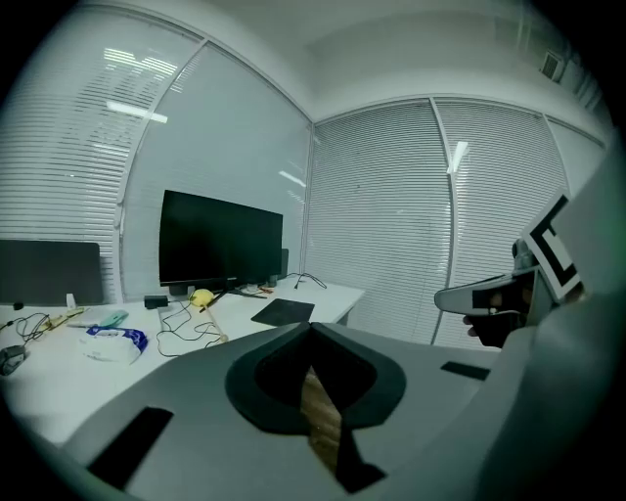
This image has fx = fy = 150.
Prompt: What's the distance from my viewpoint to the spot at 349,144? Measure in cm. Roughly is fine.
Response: About 111 cm

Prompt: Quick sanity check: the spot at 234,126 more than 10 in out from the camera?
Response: Yes

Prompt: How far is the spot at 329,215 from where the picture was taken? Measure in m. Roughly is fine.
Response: About 1.22 m

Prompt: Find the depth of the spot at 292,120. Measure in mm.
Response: About 1065 mm

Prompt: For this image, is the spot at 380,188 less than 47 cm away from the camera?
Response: No

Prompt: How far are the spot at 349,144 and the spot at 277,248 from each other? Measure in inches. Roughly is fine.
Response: About 44 in

